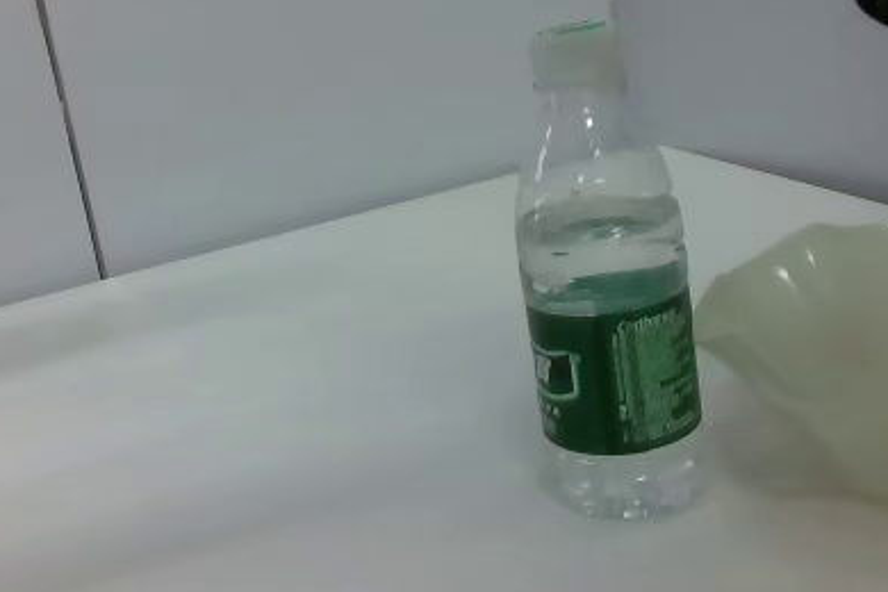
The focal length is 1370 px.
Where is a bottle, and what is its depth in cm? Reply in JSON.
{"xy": [597, 217], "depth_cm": 47.4}
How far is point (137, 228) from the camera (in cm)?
90.3
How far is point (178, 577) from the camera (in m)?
0.506
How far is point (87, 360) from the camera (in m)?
0.745
